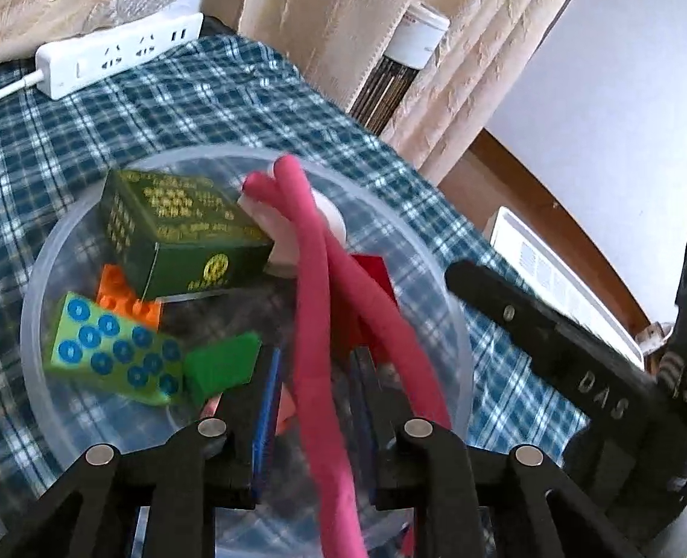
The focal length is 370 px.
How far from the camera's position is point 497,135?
87.66 inches

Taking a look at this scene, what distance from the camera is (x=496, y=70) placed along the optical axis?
1.084 metres

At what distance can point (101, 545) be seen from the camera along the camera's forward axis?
0.040 meters

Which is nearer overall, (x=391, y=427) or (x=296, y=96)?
(x=391, y=427)

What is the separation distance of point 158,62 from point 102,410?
1.058 feet

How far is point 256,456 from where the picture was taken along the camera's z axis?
0.235 feet

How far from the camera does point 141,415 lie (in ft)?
0.461

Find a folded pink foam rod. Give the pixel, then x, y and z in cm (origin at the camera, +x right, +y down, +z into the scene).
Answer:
(316, 334), at (-0.9, 1.9, 12.7)

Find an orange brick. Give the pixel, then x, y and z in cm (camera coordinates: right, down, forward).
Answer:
(126, 300), at (-9.5, 1.0, 14.3)

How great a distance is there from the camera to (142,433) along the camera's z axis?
13.7 centimetres

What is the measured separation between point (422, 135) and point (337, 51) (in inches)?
32.53

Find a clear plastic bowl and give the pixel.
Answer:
(31, 309)

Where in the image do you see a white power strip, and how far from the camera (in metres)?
(117, 53), 0.238 metres

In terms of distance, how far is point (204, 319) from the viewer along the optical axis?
0.592ft

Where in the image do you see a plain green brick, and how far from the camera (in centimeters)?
(223, 364), 13.9 centimeters

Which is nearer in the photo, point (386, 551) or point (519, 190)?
point (386, 551)

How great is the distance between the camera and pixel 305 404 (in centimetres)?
10.9

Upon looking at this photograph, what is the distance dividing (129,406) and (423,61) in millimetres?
604

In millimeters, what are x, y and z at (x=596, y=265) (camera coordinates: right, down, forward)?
(1836, -71, 2224)

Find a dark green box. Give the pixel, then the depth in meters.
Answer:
[178,231], 0.139 meters

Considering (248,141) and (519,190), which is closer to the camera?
(248,141)

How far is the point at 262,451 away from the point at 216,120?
272 mm

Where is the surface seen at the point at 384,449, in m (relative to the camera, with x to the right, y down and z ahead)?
(0.009, 0.037, 0.074)
